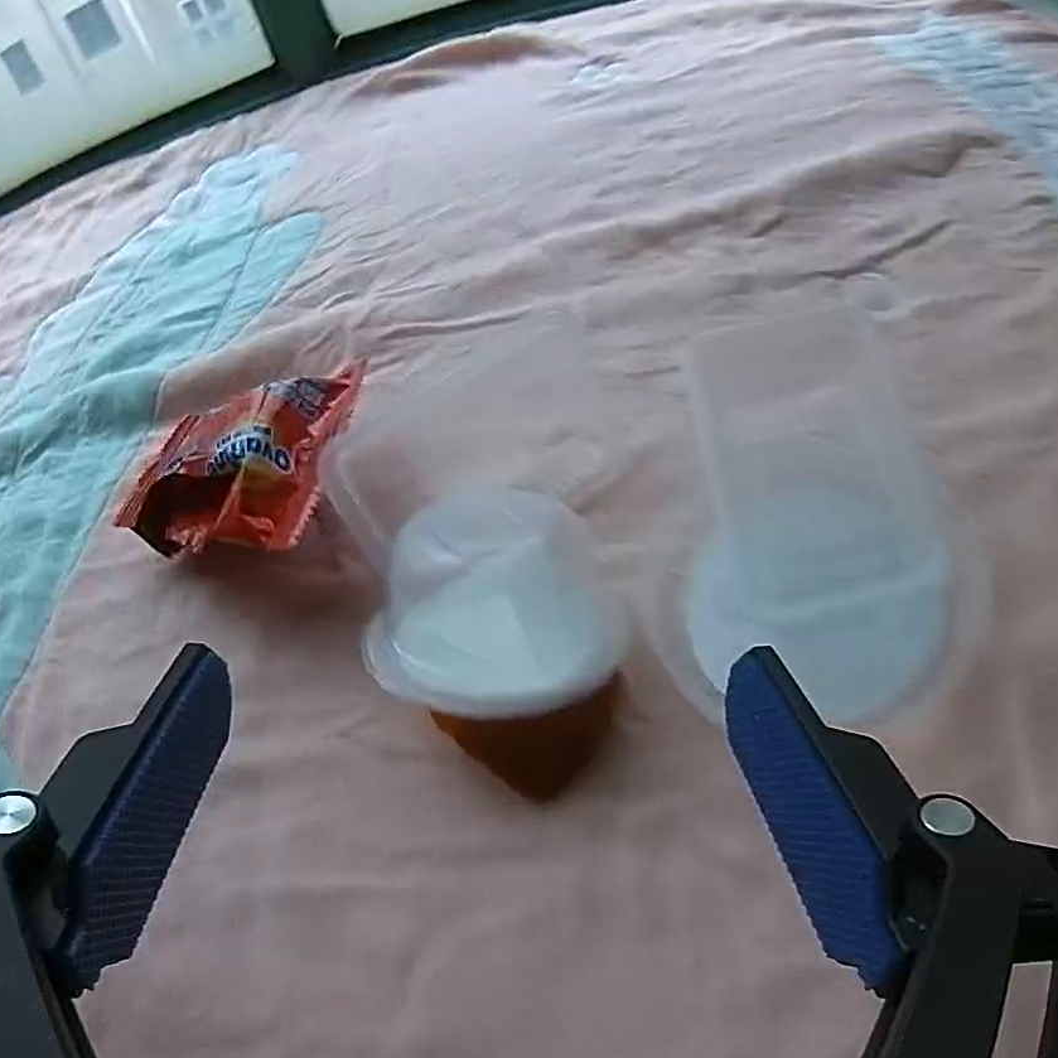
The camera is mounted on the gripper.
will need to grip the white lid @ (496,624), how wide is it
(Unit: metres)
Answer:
0.069
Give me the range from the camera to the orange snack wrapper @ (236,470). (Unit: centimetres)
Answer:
23.1
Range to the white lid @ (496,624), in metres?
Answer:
0.200
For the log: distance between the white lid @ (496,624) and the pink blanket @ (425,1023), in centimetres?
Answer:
10.6
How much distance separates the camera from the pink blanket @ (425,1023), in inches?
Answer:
5.9
